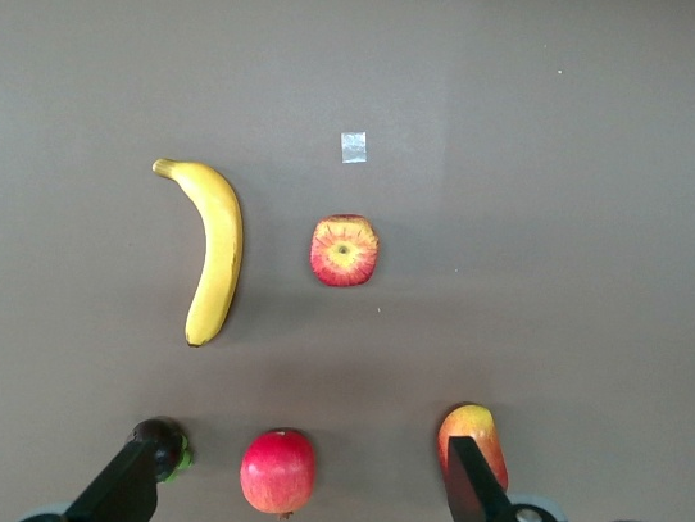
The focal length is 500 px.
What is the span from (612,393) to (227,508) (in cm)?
43.4

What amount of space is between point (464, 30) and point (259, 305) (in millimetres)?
343

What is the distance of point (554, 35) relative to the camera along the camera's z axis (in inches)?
19.20

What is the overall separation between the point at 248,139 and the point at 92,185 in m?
0.17

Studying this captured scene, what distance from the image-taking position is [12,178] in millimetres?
501

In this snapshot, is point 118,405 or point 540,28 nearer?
point 540,28

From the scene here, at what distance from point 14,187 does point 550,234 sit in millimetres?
553

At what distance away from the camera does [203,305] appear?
481 mm

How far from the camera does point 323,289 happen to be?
0.52m

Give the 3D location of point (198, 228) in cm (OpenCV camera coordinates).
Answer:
(-15.4, -3.3, 50.8)

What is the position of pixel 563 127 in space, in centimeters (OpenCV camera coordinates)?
(21.5, -13.3, 49.8)

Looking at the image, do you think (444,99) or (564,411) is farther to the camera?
(564,411)

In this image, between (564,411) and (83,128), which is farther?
(564,411)

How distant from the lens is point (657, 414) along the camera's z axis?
0.53m

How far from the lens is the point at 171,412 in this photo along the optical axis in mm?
530

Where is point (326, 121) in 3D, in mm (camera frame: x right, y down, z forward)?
(-21, -140, 496)

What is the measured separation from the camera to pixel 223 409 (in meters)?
0.53

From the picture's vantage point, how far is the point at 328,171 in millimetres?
502

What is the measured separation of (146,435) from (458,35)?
0.50 metres

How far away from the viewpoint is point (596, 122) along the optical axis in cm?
49.7

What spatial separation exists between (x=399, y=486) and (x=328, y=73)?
1.446 ft
